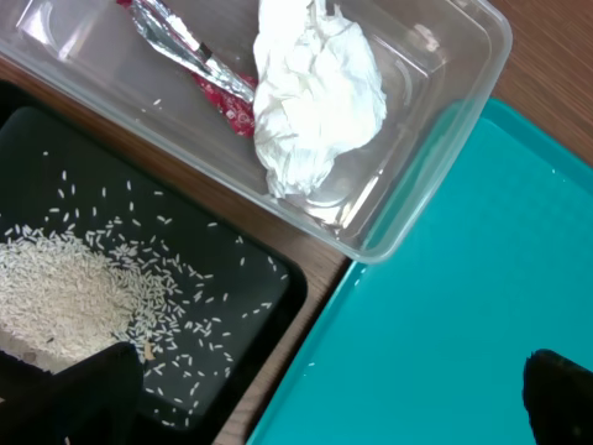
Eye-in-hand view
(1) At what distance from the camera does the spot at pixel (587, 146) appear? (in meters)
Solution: Roughly 0.369 m from the viewpoint.
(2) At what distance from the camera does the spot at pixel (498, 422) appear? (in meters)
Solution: Roughly 0.374 m from the viewpoint.
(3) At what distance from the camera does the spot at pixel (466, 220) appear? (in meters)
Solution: Roughly 0.360 m from the viewpoint.
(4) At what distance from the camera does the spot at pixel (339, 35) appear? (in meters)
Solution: Roughly 0.289 m from the viewpoint.
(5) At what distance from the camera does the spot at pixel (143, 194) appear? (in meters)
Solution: Roughly 0.331 m from the viewpoint.
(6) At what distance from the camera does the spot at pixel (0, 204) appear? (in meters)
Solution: Roughly 0.323 m from the viewpoint.
